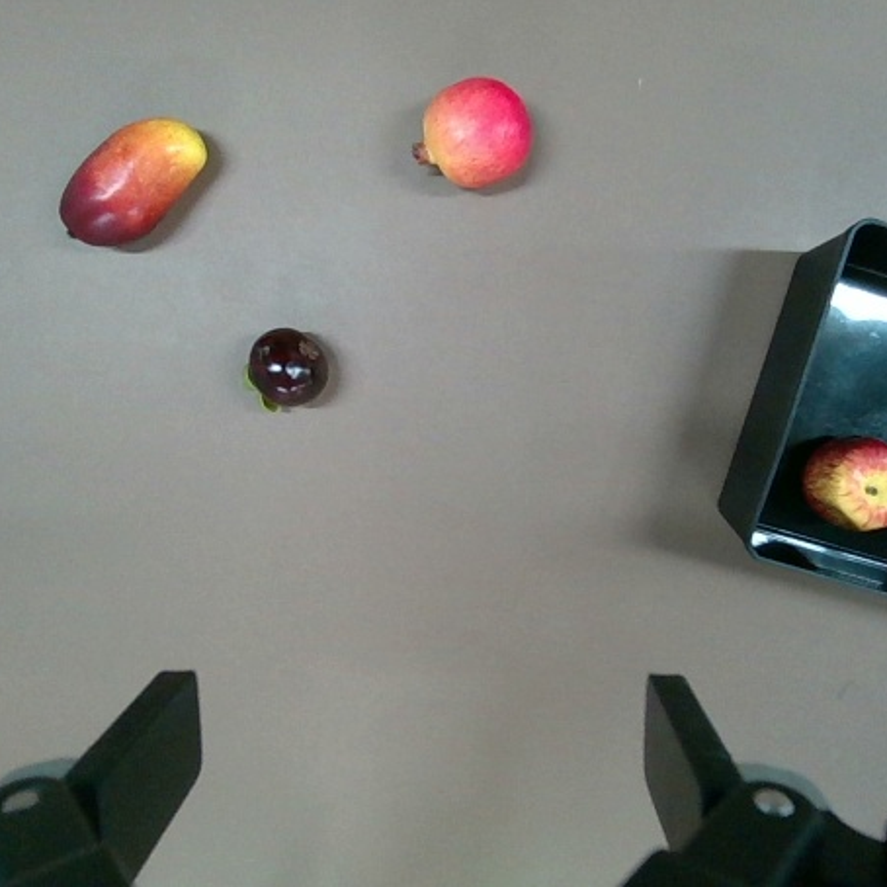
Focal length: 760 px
From the camera's view, does putting your hand on the right side of the apple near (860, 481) and pushing move the apple toward the red-and-yellow mango-like fruit near (139, 172)?
Answer:
Yes.
After a quarter turn to the right, which edge would the red-and-yellow mango-like fruit near (139, 172) be closer to, the top or bottom?
Answer:
Top.
To slide the apple away from the red fruit near (477, 124), which way do I push it, right or left, from the camera's view?
Answer:
Right.
